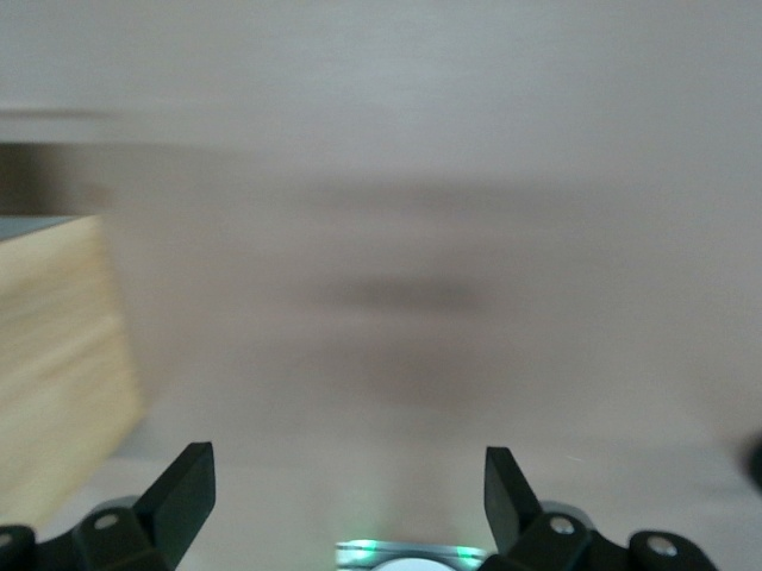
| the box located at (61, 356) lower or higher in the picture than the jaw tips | higher |
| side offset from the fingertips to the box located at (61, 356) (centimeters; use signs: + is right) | -29.2 |
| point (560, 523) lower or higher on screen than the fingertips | lower |
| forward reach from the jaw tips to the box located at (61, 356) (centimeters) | 26.8 |
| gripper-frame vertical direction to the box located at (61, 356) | down |
